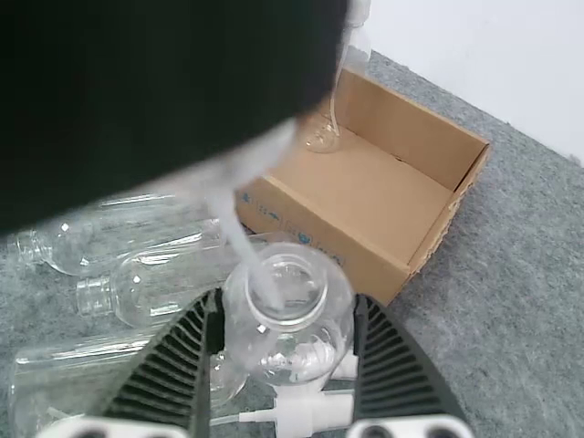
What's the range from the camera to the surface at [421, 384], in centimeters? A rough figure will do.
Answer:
9 centimeters
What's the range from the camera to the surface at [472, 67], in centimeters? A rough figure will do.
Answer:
43 centimeters
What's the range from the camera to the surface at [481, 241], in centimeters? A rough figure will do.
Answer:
32 centimeters
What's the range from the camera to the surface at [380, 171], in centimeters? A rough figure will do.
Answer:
35 centimeters
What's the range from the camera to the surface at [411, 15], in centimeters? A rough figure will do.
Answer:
44 centimeters
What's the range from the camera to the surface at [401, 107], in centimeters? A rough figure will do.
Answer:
33 centimeters
